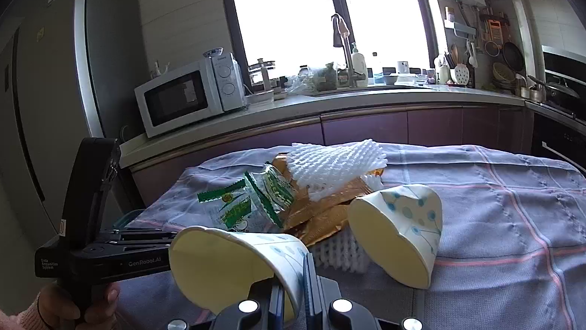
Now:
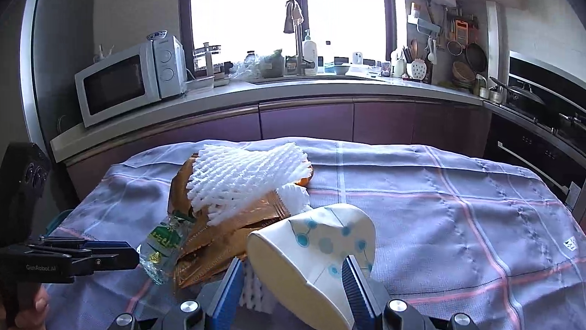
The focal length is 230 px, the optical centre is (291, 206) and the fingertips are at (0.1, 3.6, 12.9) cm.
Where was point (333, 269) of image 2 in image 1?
[414, 229]
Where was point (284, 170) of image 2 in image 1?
[367, 160]
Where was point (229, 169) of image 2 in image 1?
[323, 158]
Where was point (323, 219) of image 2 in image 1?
[403, 193]
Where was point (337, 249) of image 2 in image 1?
[415, 216]
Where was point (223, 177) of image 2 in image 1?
[320, 164]
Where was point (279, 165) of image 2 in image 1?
[362, 155]
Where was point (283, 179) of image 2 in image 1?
[366, 167]
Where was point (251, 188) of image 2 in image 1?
[344, 171]
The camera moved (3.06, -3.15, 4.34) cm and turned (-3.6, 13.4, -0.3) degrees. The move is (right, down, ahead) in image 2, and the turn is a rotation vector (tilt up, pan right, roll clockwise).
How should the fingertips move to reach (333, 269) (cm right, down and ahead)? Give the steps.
Match in image 1: (414, 229)
Lens distortion: large, but it has little effect on this depth
Corrected for the turn = (414, 229) rotated by (3.6, -13.4, 0.3) degrees = (351, 213)
Shift in y = 213 - 269 = -56 px
Pixels from centre = 213 - 206 = 7 px
Depth = (focal length × move down - pixels from centre × move ahead) / shift = (230 × (-3.15) - 7 × 4.34) / (-56) = (-724.5 - 30.38) / (-56) = -754.88 / (-56) = 13.5 cm
Right of the camera = (x - centre x) × depth / focal length = (333 - 291) × 13.5 / 230 = 2.5 cm
Down from the camera = (y - centre y) × depth / focal length = (269 - 206) × 13.5 / 230 = 3.7 cm
Offset = (right, down, depth) - fingertips = (2.5, 3.7, 13.5) - (0.1, 3.6, 12.9) = (2.4, 0.1, 0.6) cm
Between the fingers? maybe
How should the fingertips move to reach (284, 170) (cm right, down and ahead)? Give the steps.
Match in image 1: (367, 160)
Lens distortion: too large to triangulate
Depth by eye ≈ 18.4 cm
Right of the camera = (x - centre x) × depth / focal length = (284 - 291) × 18.4 / 230 = -0.6 cm
Down from the camera = (y - centre y) × depth / focal length = (170 - 206) × 18.4 / 230 = -2.9 cm
Offset = (right, down, depth) - fingertips = (-0.6, -2.9, 18.4) - (0.1, 3.6, 12.9) = (-0.7, -6.5, 5.5) cm
Between the fingers? no
